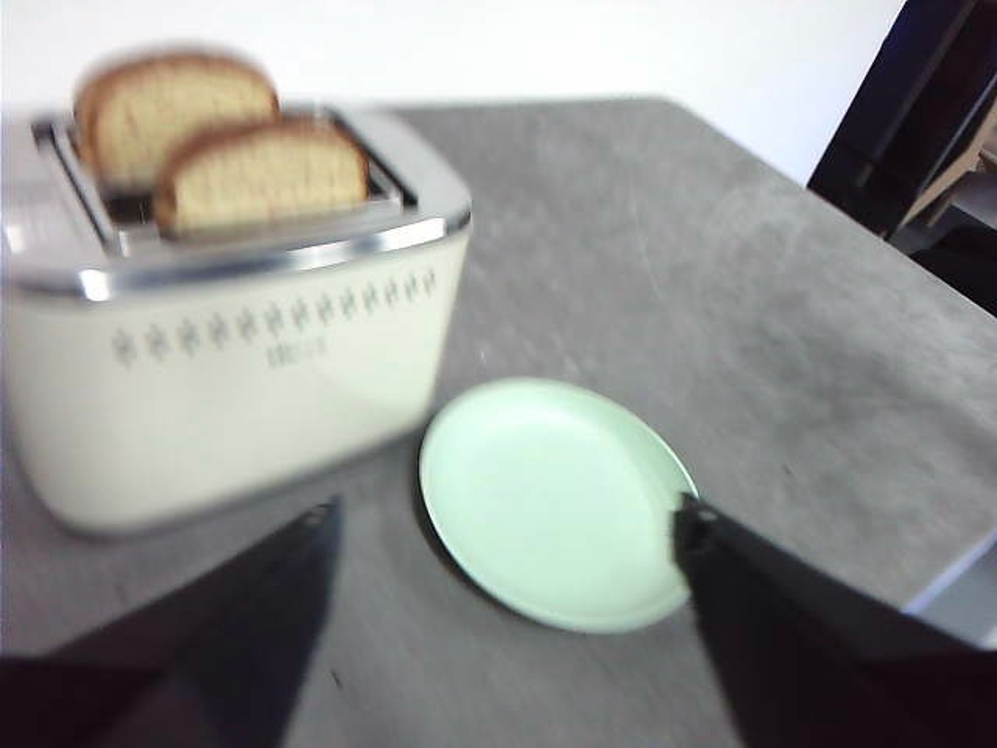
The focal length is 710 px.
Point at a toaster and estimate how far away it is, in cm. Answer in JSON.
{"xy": [236, 359], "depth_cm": 35.8}
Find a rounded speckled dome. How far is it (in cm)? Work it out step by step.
Position in the image: (173, 102)
Edge pixels: (80, 155), (241, 58)
Apparent size = √((241 - 80)² + (155 - 58)²) = 188 px
True size ≈ 9.5 cm
Depth = focal length × true size / apparent size = 710 × 9.5 / 188 = 35.9 cm
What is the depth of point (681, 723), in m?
0.403
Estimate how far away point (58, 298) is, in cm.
29.4
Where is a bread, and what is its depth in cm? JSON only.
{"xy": [267, 173], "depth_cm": 33.6}
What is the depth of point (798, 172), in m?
1.673
